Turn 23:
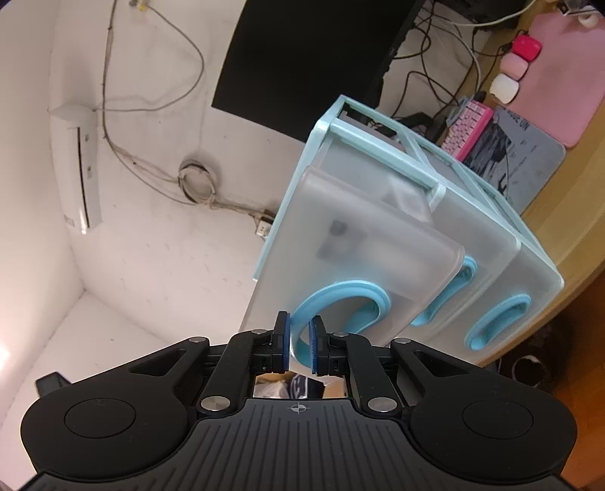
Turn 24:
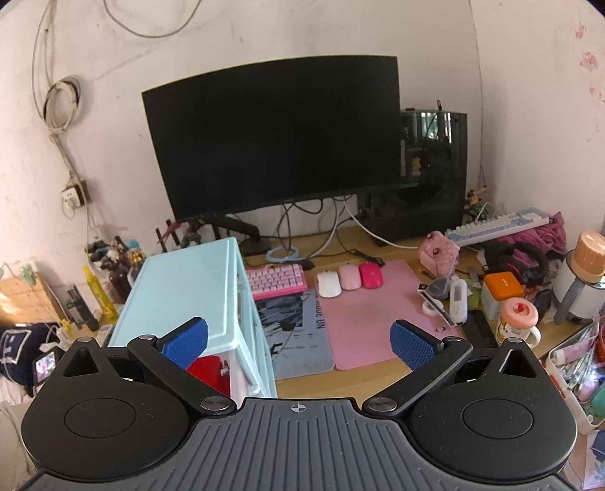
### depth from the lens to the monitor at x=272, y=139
58.1cm

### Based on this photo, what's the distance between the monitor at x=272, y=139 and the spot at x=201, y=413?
59.8cm

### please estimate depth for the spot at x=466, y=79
78.3cm

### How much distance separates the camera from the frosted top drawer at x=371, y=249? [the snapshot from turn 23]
11.2cm

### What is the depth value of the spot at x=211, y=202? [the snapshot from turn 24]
63.9cm

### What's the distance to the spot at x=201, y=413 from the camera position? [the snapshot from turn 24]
5.4cm

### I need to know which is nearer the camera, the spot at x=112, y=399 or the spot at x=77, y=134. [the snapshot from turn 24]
the spot at x=112, y=399

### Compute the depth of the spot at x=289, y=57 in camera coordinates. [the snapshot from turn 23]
49.4cm

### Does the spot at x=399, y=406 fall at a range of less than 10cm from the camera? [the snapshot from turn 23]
yes

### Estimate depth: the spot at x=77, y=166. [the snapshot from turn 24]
77.6cm

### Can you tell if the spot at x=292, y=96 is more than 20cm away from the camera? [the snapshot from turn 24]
yes

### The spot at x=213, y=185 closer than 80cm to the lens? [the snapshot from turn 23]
no

